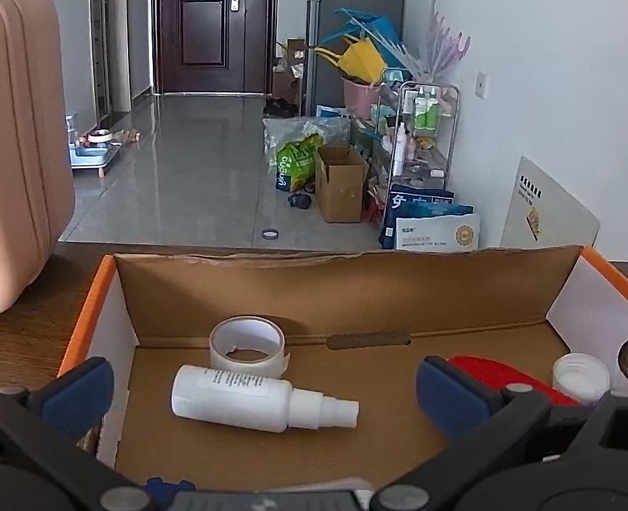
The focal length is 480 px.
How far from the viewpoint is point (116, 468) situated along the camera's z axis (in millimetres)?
211

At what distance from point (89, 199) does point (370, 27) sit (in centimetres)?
166.6

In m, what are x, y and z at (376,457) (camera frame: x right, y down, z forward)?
(0.035, 0.108, 0.238)

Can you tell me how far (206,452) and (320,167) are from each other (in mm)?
2036

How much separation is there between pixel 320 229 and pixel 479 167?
79.2cm

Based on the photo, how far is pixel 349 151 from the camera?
227.7 centimetres

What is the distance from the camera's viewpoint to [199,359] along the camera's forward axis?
0.941ft

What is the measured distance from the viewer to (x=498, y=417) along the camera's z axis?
0.284 ft

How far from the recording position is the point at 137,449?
22.3 cm

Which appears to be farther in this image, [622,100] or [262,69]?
[262,69]

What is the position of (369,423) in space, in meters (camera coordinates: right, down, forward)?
(0.033, 0.095, 0.258)

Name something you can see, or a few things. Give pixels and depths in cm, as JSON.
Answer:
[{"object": "white bottle", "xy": [253, 397], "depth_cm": 23.3}, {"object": "tape roll", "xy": [247, 345], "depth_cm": 28.5}]

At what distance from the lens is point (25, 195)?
0.276 m

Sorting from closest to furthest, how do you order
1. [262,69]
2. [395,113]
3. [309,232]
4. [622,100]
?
1. [622,100]
2. [395,113]
3. [309,232]
4. [262,69]

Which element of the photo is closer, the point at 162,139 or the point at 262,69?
the point at 162,139

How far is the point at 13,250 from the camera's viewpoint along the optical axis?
0.267 meters

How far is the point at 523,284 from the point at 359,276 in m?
0.127

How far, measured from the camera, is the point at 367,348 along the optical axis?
1.018 feet
